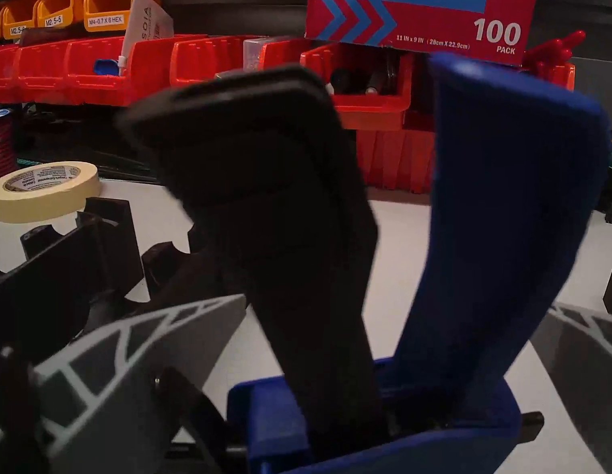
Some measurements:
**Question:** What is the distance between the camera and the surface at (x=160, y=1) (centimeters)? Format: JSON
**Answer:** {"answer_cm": 56}

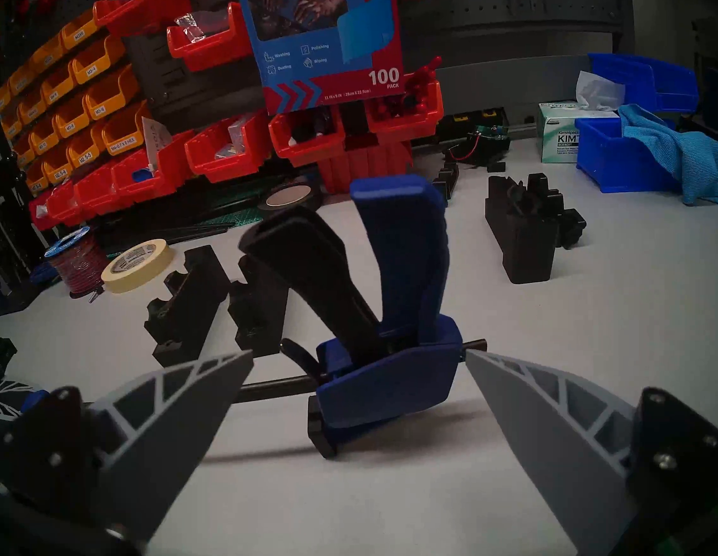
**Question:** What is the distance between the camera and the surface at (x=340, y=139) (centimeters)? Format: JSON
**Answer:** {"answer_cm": 42}

